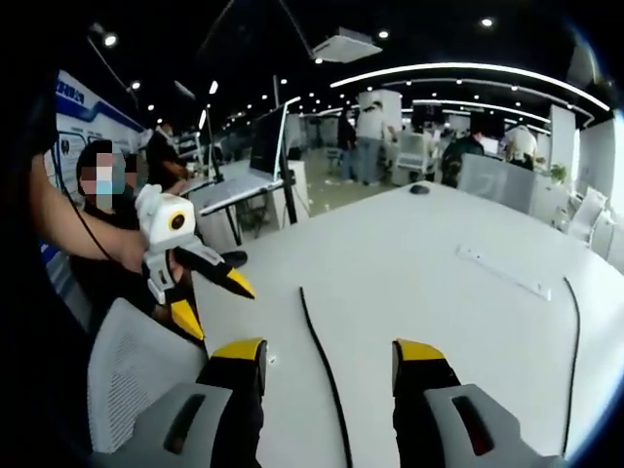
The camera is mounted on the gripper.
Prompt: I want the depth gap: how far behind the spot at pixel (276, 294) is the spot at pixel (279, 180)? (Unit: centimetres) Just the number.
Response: 20.0

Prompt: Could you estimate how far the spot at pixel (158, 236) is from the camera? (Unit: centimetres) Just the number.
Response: 19.3

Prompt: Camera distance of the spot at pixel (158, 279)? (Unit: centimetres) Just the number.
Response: 18.9

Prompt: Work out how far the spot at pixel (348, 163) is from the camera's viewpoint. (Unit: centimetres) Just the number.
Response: 387.8

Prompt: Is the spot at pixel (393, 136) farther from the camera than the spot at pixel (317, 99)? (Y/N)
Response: N.

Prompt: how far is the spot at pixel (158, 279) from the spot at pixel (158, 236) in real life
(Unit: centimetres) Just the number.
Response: 5.2

